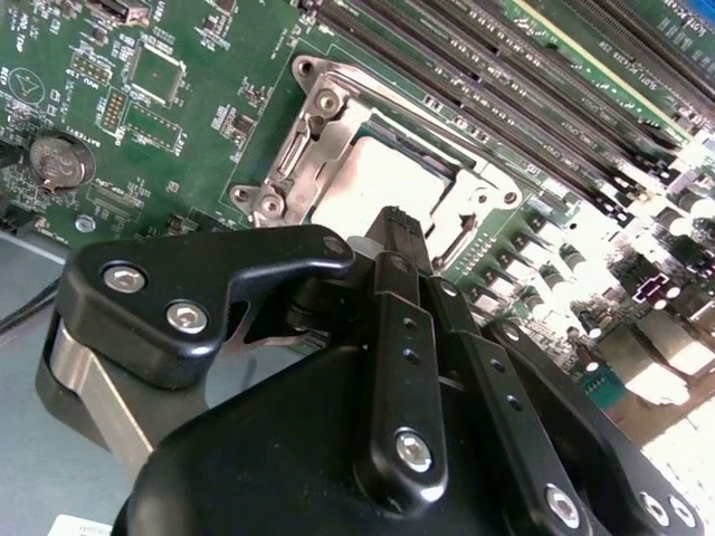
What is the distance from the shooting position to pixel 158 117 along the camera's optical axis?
16.5 cm

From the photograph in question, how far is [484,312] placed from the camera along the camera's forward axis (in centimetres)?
20.3

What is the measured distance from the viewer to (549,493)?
2.60 inches

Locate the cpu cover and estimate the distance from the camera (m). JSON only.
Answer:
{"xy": [320, 113], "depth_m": 0.158}

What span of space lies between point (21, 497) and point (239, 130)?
0.133 meters

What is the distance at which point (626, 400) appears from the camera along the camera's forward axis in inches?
8.64

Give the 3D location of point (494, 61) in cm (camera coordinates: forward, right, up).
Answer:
(15.2, 4.8, 7.0)

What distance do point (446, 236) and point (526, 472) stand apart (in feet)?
0.401

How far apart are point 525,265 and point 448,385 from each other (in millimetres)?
115

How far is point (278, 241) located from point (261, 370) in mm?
119

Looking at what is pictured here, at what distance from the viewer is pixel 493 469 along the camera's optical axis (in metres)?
0.073

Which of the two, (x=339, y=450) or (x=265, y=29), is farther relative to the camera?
(x=265, y=29)

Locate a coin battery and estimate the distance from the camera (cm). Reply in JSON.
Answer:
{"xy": [58, 160], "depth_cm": 16.7}

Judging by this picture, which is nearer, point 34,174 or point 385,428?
point 385,428

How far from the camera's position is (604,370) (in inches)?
8.88

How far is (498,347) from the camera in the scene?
0.103 m

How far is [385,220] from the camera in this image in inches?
6.03

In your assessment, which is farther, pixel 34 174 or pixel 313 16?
pixel 34 174

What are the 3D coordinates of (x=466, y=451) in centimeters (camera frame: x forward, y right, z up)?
(7.7, 1.9, -3.3)
